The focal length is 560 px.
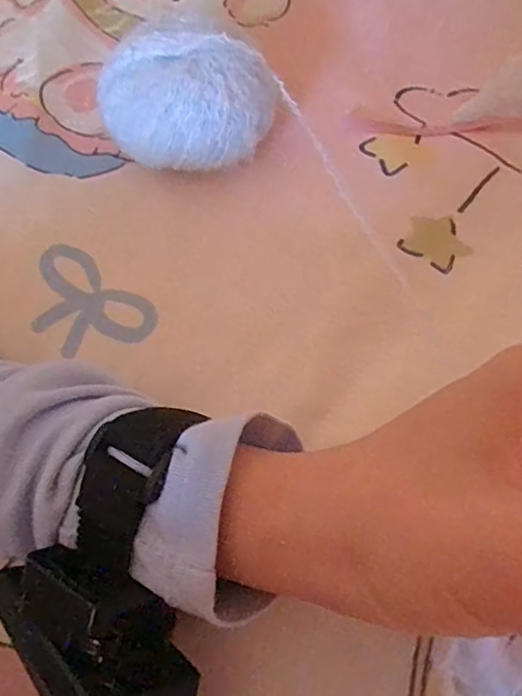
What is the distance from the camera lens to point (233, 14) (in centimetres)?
34.4

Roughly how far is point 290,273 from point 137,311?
0.232 ft

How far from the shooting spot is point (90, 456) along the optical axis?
16.4cm

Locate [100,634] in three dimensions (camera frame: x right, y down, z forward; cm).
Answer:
(-4.5, 8.1, 15.8)

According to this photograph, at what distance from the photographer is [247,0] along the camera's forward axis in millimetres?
352

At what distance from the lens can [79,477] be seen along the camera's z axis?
0.538ft

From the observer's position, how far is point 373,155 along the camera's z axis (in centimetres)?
28.5

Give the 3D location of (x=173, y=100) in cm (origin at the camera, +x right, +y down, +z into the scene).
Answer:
(-3.9, -11.0, 24.8)

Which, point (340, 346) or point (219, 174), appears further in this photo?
point (219, 174)

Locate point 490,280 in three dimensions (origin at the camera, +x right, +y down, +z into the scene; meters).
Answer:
(0.104, -0.031, 0.253)

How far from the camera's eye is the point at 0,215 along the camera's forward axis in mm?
270

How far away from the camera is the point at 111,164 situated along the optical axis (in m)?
0.290

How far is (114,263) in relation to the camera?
0.839 feet

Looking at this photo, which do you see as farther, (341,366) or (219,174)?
(219,174)

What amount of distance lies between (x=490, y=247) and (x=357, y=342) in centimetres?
8.5

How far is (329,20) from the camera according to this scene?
13.39 inches

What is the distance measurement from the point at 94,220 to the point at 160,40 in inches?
3.55

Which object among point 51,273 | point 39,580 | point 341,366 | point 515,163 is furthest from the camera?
point 515,163

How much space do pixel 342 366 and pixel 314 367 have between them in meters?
0.011

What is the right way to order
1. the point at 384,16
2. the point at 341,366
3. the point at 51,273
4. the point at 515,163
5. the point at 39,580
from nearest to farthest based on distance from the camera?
the point at 39,580 → the point at 341,366 → the point at 51,273 → the point at 515,163 → the point at 384,16

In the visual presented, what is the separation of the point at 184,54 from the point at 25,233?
111 millimetres

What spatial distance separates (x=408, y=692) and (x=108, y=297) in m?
0.188

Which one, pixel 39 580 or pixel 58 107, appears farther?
pixel 58 107
